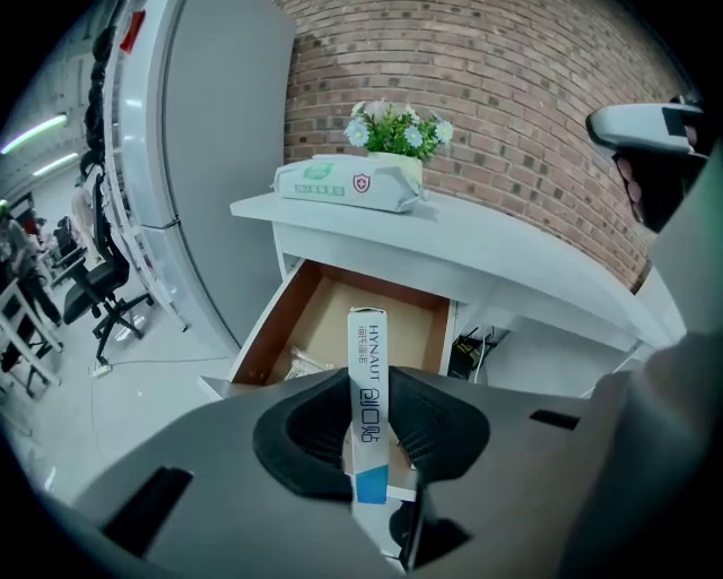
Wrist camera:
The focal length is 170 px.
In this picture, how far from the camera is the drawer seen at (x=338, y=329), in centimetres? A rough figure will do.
35

